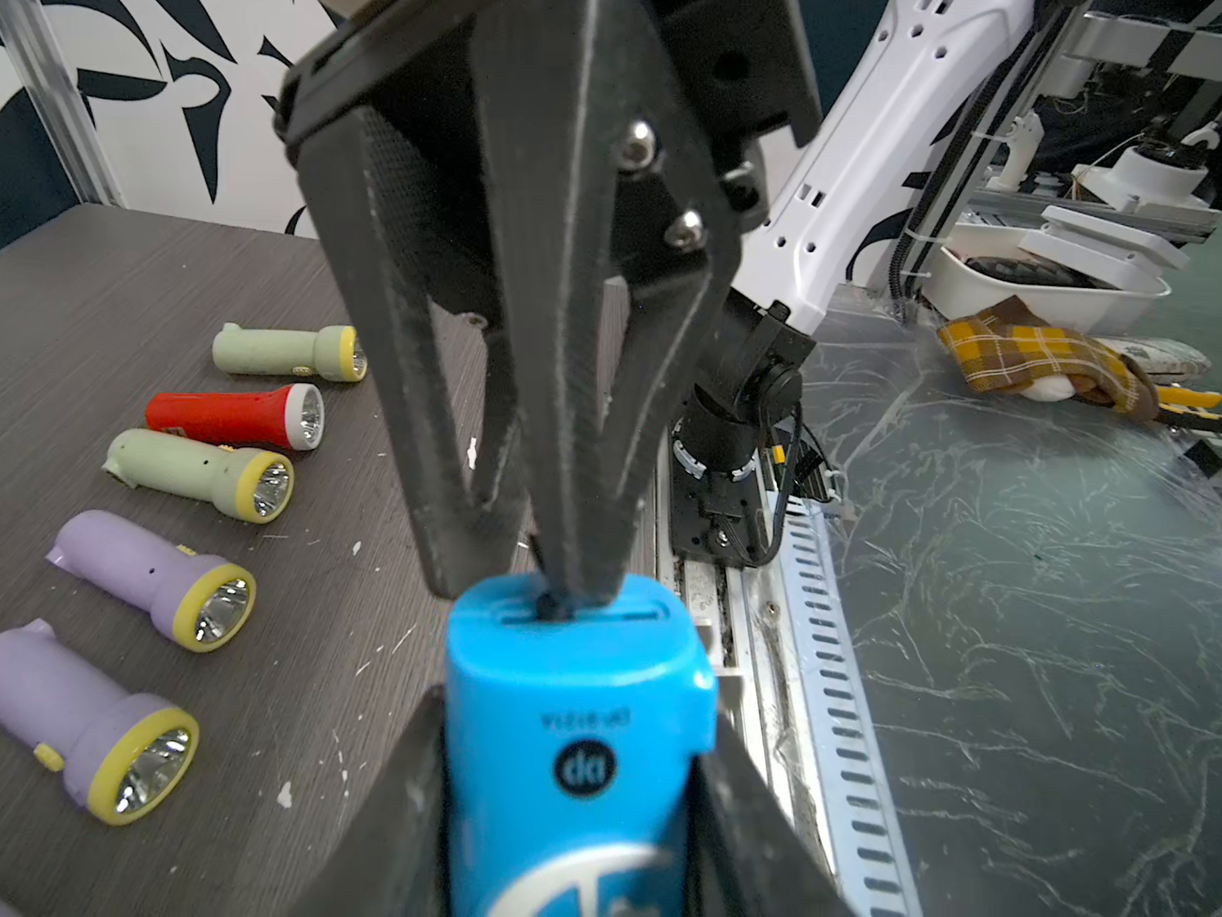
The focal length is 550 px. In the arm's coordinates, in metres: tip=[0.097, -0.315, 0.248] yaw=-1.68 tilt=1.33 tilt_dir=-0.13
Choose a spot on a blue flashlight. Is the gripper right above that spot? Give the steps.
Blue flashlight: at (573, 701)
Going straight down, the gripper lands at: (558, 717)
Offset right in the image ≈ 0.000 m
Offset up in the image ≈ -0.011 m, after correcting for the viewing angle (in raw pixels, the point is above the landing spot)
Image right, in the arm's axes = (cos(yaw), sin(yaw)) = (cos(-1.68), sin(-1.68)) = (-0.109, -0.994)
Image up, in the arm's axes = (-sin(yaw), cos(yaw)) = (0.994, -0.109)
Move = offset right × image right + offset up × image up = 0.000 × (-0.109, -0.994) + (-0.011) × (0.994, -0.109) = (-0.011, 0.001) m
Target = tip + move = (0.097, -0.315) + (-0.011, 0.001) = (0.086, -0.314) m
Distance to move = √((-0.011)² + 0.001²) = 0.011 m
Lined up (within 0.02 m)? 0.011 < 0.02, so yes
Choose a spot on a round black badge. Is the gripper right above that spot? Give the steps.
Round black badge: at (586, 768)
Going straight down, the gripper lands at: (558, 717)
Offset right in the image ≈ 0.002 m
Offset up in the image ≈ -0.016 m
Image right, in the arm's axes = (cos(yaw), sin(yaw)) = (cos(-1.68), sin(-1.68)) = (-0.109, -0.994)
Image up, in the arm's axes = (-sin(yaw), cos(yaw)) = (0.994, -0.109)
Move = offset right × image right + offset up × image up = 0.002 × (-0.109, -0.994) + (-0.016) × (0.994, -0.109) = (-0.016, 0.000) m
Target = tip + move = (0.097, -0.315) + (-0.016, 0.000) = (0.081, -0.315) m
Distance to move = √((-0.016)² + 0.000²) = 0.016 m
Lined up (within 0.02 m)? 0.016 < 0.02, so yes
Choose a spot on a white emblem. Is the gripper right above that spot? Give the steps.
White emblem: at (575, 878)
Going straight down, the gripper lands at: (558, 717)
Offset right in the image ≈ 0.002 m
Offset up in the image ≈ -0.023 m
Image right, in the arm's axes = (cos(yaw), sin(yaw)) = (cos(-1.68), sin(-1.68)) = (-0.109, -0.994)
Image up, in the arm's axes = (-sin(yaw), cos(yaw)) = (0.994, -0.109)
Move = offset right × image right + offset up × image up = 0.002 × (-0.109, -0.994) + (-0.023) × (0.994, -0.109) = (-0.023, 0.001) m
Target = tip + move = (0.097, -0.315) + (-0.023, 0.001) = (0.074, -0.314) m
Distance to move = √((-0.023)² + 0.001²) = 0.023 m
Lined up (within 0.02 m)? 0.023 ≥ 0.02, so no
